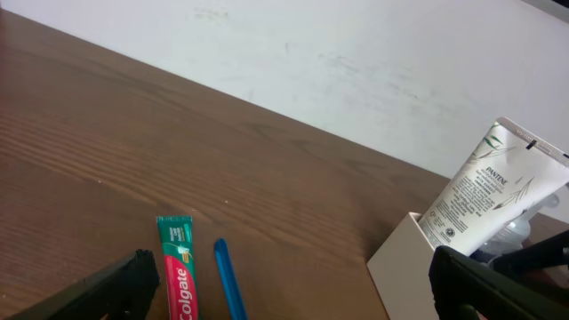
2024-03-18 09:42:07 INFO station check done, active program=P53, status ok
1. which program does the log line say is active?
program P53
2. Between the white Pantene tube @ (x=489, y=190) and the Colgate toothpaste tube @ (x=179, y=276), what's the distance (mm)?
281 millimeters.
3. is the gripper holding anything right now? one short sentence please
no, the gripper looks open with nothing held between its fingers.
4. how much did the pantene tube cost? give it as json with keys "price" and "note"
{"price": null, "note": "can't tell the price from the photo"}
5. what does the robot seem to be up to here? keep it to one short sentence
it seems to be tidying toiletries into a white box.
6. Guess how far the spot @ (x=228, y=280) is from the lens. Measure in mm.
264 millimeters.
